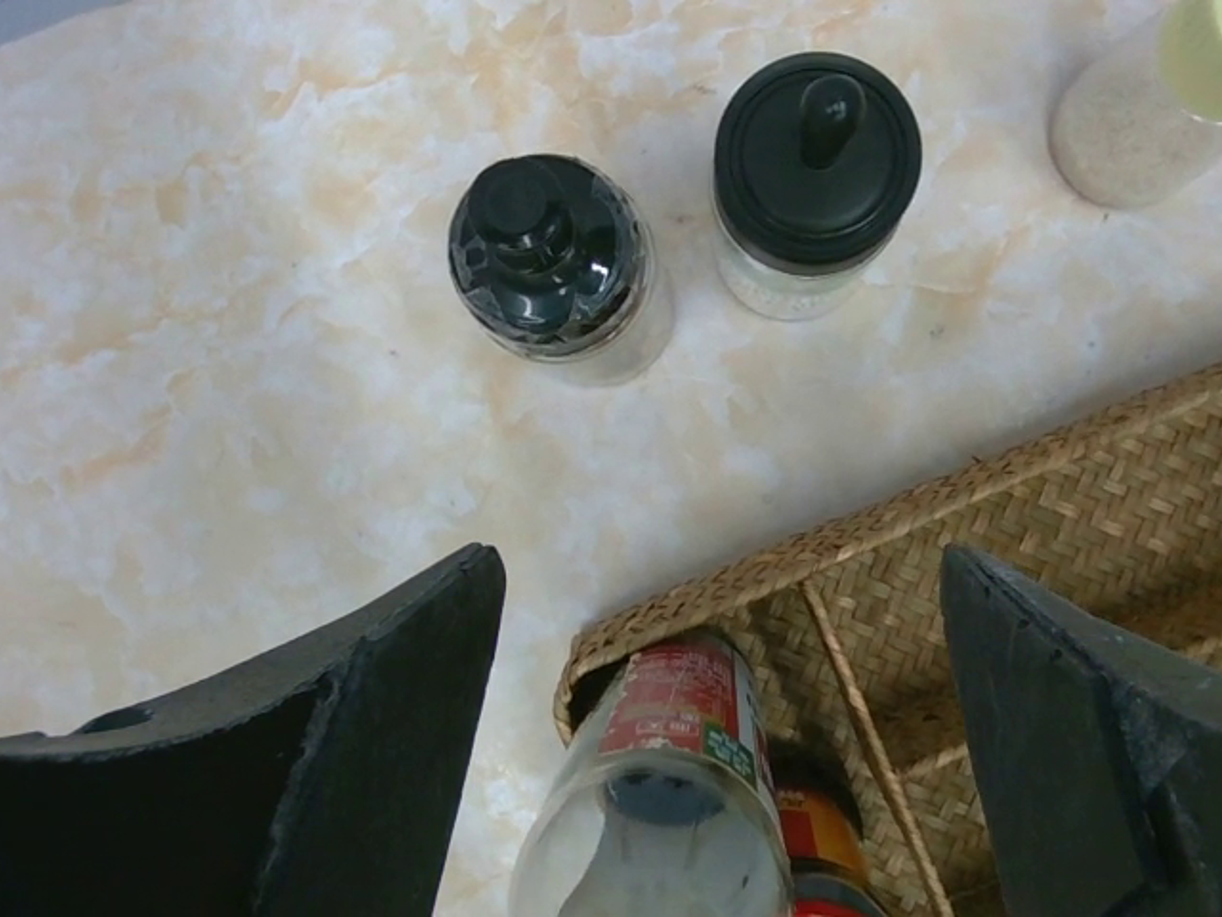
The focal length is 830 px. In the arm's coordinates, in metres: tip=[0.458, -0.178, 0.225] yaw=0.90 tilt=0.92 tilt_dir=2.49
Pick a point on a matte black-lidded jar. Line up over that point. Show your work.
Matte black-lidded jar: at (820, 148)
Where the gripper would land: (728, 527)
Gap right in the picture ≈ 0.026 m
Gap up in the picture ≈ 0.109 m
Picture right, in the arm's axes = (cos(yaw), sin(yaw)) = (cos(0.90), sin(0.90)) = (0.622, 0.783)
Picture up, in the arm's axes = (-sin(yaw), cos(yaw)) = (-0.783, 0.622)
Move = gap right * picture right + gap up * picture up = 0.026 * (0.622, 0.783) + 0.109 * (-0.783, 0.622) = (-0.069, 0.088) m
Goal = tip + move = (0.458, -0.178) + (-0.069, 0.088) = (0.389, -0.090) m
Length of the move = sqrt((-0.069)^2 + 0.088^2) = 0.112 m
Lined up before moving (within 0.02 m)? 0.112 >= 0.02, so no
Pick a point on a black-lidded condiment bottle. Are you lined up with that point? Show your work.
Black-lidded condiment bottle: at (554, 268)
Where the gripper would land: (728, 527)
Gap right in the picture ≈ -0.047 m
Gap up in the picture ≈ 0.077 m
Picture right, in the arm's axes = (cos(yaw), sin(yaw)) = (cos(0.90), sin(0.90)) = (0.622, 0.783)
Picture up, in the arm's axes = (-sin(yaw), cos(yaw)) = (-0.783, 0.622)
Move = gap right * picture right + gap up * picture up = -0.047 * (0.622, 0.783) + 0.077 * (-0.783, 0.622) = (-0.090, 0.011) m
Goal = tip + move = (0.458, -0.178) + (-0.090, 0.011) = (0.368, -0.167) m
Length of the move = sqrt((-0.090)^2 + 0.011^2) = 0.091 m
Lined up (within 0.02 m)? 0.091 >= 0.02, so no
